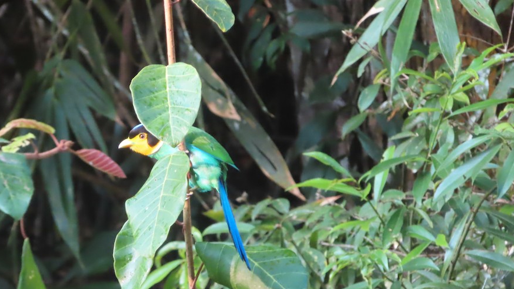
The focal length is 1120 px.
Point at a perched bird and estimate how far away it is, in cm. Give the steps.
Position in the image: (199, 170)
Edge pixels: (139, 123), (250, 264)
Span in the image = sqrt((250 - 139)^2 + (264 - 123)^2) = 179 px
Real span: about 23.1 cm
Depth = focal length * real span / span in the image = 1120 * 23.1 / 179 = 144.5 cm
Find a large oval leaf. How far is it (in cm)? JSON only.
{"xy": [149, 222], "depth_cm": 116.8}
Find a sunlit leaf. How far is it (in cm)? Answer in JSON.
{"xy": [263, 276], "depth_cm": 133.7}
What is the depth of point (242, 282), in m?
1.338
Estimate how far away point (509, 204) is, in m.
1.893
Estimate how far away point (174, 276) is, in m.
2.136
